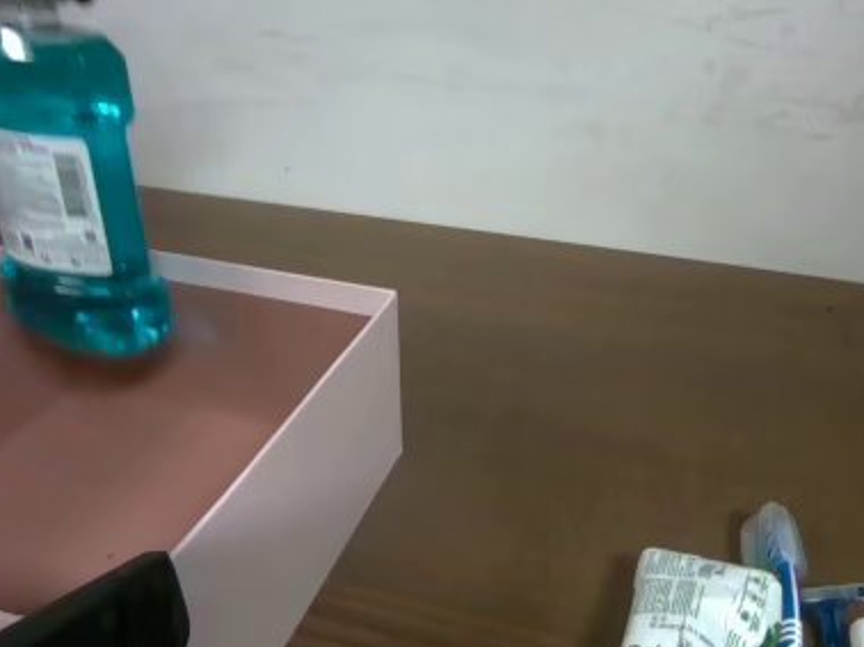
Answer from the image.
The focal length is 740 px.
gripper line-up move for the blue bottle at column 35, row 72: left by 18 centimeters and up by 4 centimeters
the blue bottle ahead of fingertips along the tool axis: 20 centimeters
